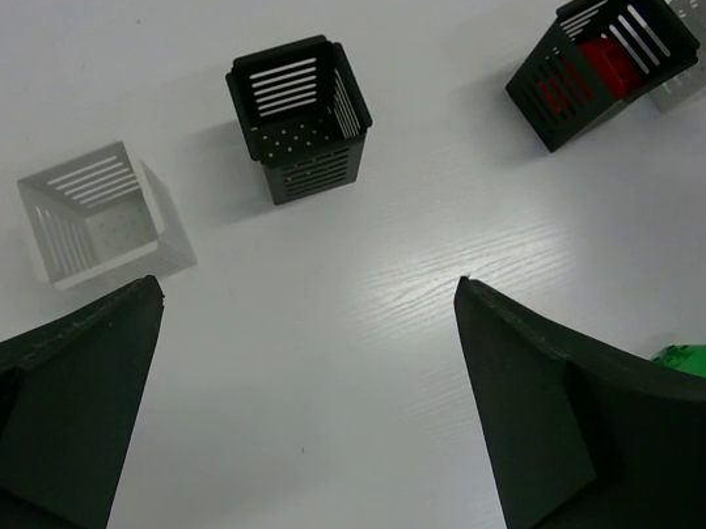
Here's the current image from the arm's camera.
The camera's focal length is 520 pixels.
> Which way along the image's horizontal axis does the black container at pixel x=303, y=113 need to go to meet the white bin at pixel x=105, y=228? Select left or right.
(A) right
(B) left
B
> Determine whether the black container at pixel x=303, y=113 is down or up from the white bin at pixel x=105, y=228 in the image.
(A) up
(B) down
A
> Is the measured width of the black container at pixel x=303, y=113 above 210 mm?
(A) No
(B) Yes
A
